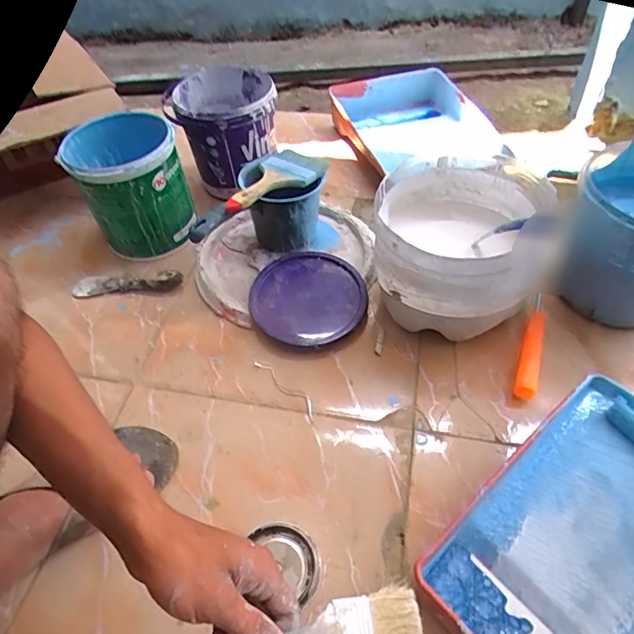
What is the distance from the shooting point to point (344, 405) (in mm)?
642

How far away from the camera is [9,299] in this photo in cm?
27.0

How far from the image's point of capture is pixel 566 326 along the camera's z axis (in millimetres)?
691

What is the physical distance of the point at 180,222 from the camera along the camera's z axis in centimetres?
84.8

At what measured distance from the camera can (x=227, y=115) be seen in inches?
31.83

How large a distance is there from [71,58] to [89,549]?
39.05 inches

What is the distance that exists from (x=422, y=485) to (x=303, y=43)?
64.20 inches

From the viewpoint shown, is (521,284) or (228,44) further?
(228,44)

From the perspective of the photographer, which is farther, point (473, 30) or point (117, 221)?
point (473, 30)

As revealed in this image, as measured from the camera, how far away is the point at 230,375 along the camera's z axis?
0.675m

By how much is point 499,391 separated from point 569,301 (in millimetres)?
204

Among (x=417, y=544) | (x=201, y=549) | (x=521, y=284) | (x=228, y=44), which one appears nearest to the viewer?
(x=201, y=549)

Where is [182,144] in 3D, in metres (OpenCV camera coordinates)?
(-0.273, -0.348, 0.938)

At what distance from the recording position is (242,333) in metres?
0.735

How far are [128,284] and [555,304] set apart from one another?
2.275 feet

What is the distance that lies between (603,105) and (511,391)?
0.675 metres

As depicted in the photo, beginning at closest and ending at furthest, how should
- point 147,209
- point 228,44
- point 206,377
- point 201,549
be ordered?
1. point 201,549
2. point 206,377
3. point 147,209
4. point 228,44

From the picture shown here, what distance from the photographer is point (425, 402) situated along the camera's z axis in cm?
63.7

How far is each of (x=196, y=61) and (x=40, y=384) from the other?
1482mm

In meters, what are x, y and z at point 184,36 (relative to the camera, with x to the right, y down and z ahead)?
(-0.457, -0.972, 1.605)

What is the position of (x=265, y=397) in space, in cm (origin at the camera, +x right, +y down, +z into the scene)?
(-7.3, 11.4, 65.3)

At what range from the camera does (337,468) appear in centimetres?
59.0

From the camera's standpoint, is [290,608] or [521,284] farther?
[521,284]
